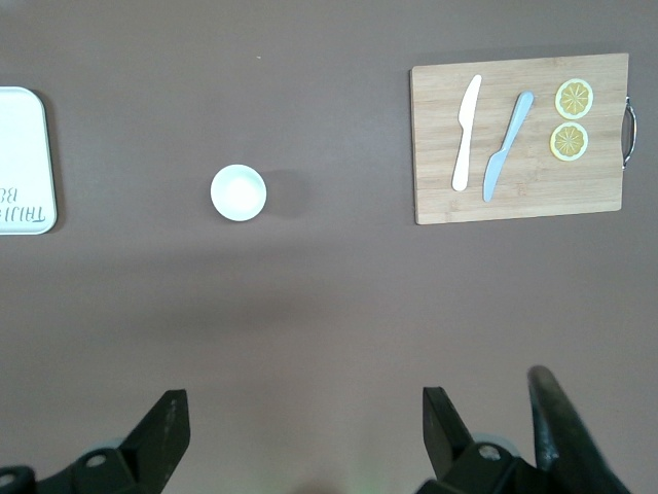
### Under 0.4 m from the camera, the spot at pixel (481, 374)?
Nope

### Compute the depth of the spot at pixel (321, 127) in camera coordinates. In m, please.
Around 0.616 m

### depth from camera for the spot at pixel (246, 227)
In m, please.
Around 0.636 m

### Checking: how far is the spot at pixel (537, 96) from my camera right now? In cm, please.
Around 60.4 cm

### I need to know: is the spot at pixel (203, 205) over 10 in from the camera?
Yep

